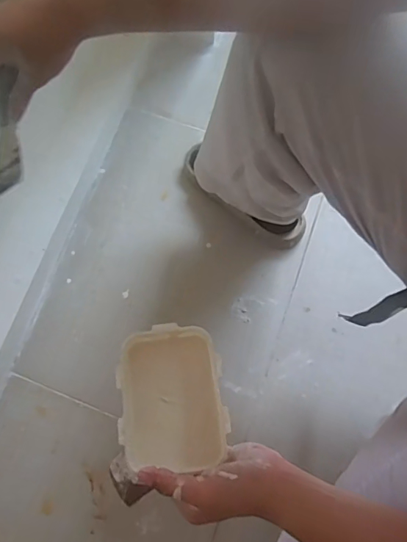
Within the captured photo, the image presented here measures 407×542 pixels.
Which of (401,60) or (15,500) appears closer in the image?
(401,60)

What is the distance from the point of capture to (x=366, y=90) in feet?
1.258

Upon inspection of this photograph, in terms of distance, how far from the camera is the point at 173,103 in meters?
0.997

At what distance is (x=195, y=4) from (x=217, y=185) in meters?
0.378

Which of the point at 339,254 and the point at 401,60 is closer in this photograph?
the point at 401,60

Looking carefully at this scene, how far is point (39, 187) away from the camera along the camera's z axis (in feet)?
2.584

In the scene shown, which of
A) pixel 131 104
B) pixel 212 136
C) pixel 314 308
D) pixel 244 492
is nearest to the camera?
pixel 244 492

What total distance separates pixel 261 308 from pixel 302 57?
514 millimetres

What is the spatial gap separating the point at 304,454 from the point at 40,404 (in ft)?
1.473

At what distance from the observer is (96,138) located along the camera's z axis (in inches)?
34.63

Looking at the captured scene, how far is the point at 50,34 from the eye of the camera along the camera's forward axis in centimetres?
38.7

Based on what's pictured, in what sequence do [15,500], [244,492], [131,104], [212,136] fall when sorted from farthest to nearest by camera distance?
[131,104] → [15,500] → [212,136] → [244,492]

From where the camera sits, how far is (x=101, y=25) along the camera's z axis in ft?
1.259

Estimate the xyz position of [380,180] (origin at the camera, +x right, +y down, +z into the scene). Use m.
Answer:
(0.169, -0.088, 0.438)

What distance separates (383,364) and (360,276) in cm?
15.7

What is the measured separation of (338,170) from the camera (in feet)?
1.451

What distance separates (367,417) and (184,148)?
60.7 cm

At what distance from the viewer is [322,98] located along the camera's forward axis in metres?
0.397

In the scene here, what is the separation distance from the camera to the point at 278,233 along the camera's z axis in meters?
0.839

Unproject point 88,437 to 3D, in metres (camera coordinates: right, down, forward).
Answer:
(-0.196, 0.283, 0.752)

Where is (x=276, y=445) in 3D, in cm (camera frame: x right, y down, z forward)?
(11.7, 28.2, 73.7)

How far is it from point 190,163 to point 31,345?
468mm

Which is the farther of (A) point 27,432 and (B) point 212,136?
(A) point 27,432
